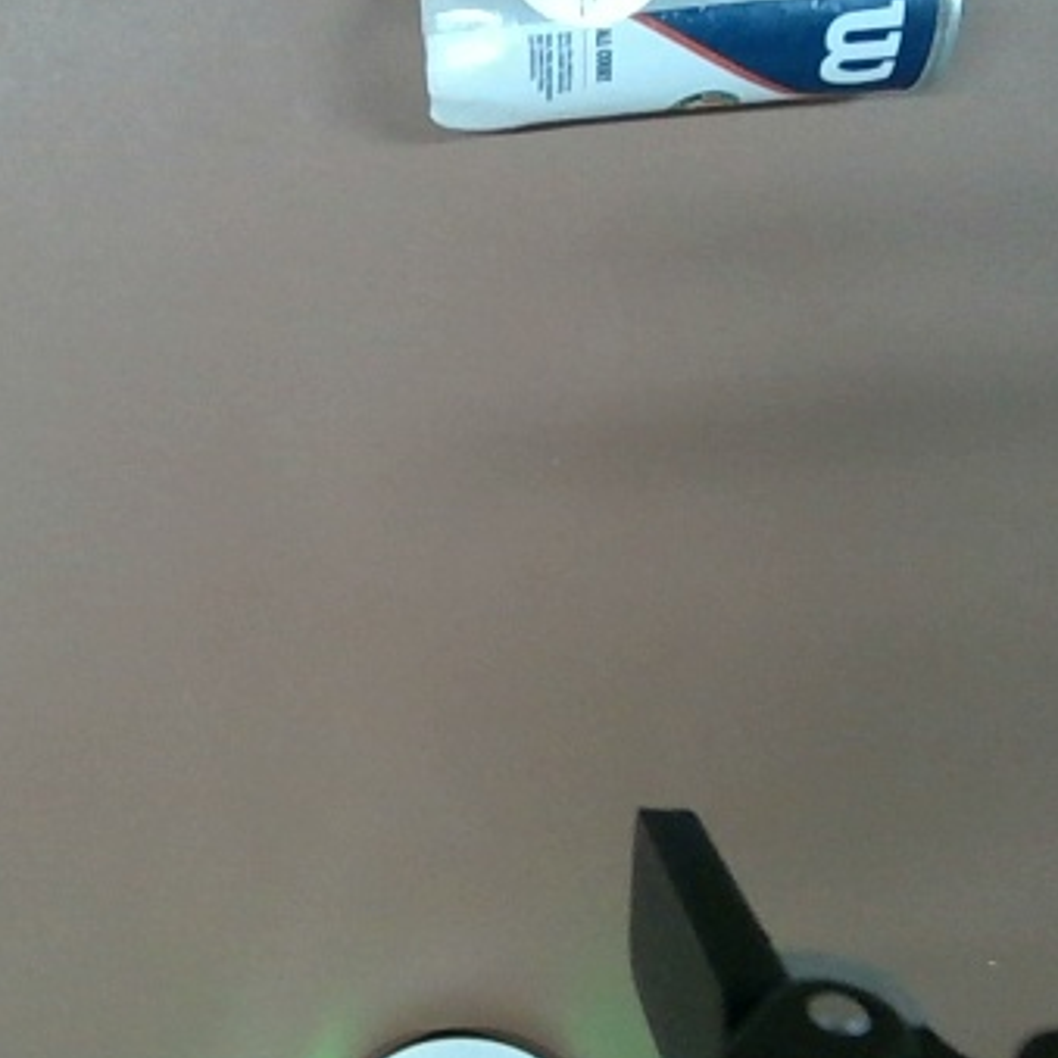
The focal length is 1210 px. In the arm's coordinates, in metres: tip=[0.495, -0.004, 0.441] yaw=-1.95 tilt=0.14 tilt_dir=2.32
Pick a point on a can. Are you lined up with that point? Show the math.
Can: pixel (841, 1)
Spot straight below the gripper: (389, 350)
Error right in the picture ≈ 0.186 m
Error up in the picture ≈ 0.152 m
Picture right, in the arm's axes = (cos(yaw), sin(yaw)) = (cos(-1.95), sin(-1.95)) = (-0.370, -0.929)
Picture up, in the arm's axes = (-sin(yaw), cos(yaw)) = (0.929, -0.370)
Move = error right × picture right + error up × picture up = 0.186 × (-0.370, -0.929) + 0.152 × (0.929, -0.370) = (0.072, -0.229) m
Goal = tip + move = (0.495, -0.004) + (0.072, -0.229) = (0.567, -0.233) m
Length of the move = √(0.072² + (-0.229)²) = 0.240 m
Lined up (within 0.02 m)? 0.240 ≥ 0.02, so no
